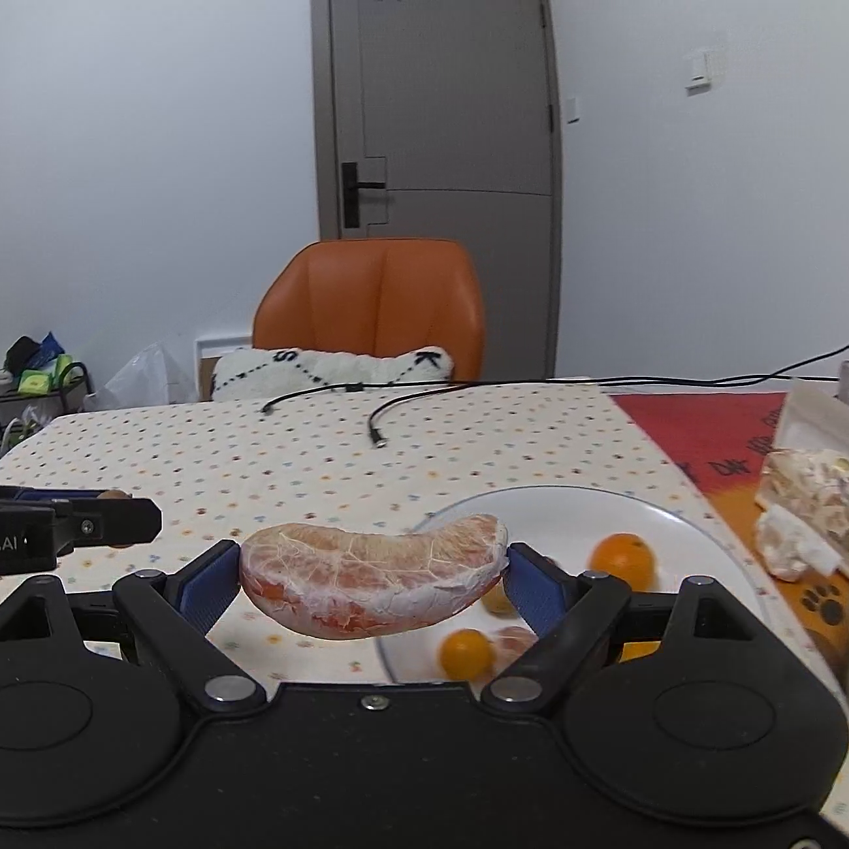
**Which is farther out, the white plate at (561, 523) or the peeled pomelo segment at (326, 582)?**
white plate

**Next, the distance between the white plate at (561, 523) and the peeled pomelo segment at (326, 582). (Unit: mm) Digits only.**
214

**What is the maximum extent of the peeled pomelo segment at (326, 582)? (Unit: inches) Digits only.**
2.8

